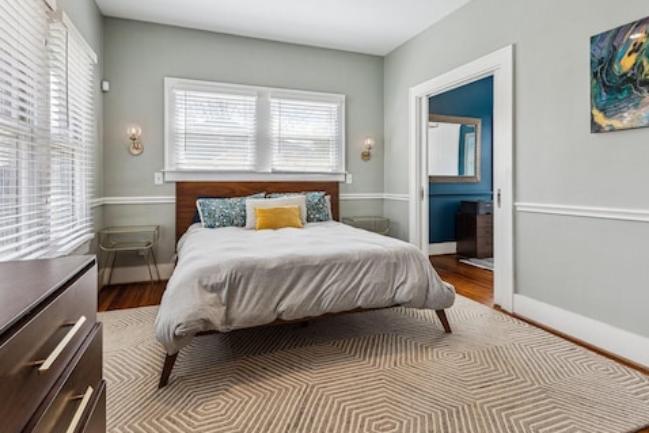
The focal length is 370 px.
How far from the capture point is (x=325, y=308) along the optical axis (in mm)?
2210

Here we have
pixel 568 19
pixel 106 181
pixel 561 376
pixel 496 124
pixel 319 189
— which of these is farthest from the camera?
pixel 319 189

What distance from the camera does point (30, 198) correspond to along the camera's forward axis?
2.09m

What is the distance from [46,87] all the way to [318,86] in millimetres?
2805

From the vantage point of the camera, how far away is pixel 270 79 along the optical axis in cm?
417

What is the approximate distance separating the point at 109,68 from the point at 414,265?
11.4 feet

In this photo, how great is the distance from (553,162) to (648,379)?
53.7 inches

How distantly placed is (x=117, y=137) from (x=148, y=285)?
59.6 inches

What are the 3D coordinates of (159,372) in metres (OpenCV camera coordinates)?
(-0.89, 0.84, 2.09)

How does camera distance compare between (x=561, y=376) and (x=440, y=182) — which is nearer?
(x=561, y=376)

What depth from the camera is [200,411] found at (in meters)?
1.75

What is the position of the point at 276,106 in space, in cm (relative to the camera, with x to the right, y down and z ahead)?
(-56, -128, 424)

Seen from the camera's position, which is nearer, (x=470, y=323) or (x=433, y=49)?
(x=470, y=323)

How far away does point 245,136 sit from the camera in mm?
4129

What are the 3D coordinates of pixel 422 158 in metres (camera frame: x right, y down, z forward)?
(1.09, -0.66, 4.09)

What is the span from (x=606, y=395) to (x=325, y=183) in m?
3.20

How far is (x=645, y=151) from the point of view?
80.4 inches

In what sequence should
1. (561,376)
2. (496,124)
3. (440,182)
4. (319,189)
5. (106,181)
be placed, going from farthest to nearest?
(440,182), (319,189), (106,181), (496,124), (561,376)

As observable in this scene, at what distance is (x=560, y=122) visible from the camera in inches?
98.8

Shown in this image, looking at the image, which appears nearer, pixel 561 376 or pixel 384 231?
pixel 561 376

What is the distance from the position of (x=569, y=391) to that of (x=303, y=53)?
3970mm

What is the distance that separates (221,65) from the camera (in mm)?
3980

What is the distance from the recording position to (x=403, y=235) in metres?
4.35
